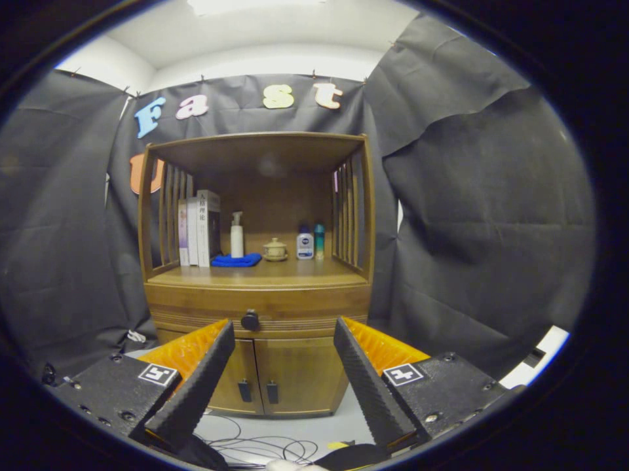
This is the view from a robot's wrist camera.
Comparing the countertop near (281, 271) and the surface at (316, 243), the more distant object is the surface at (316, 243).
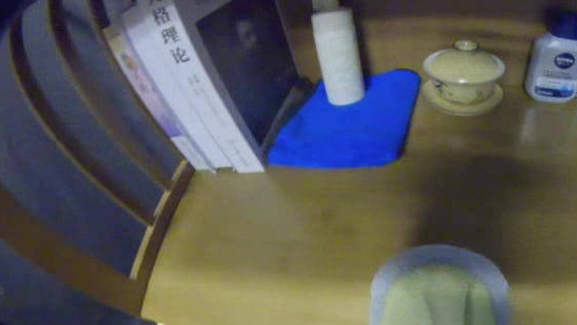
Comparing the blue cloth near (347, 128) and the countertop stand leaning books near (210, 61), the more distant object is the blue cloth.
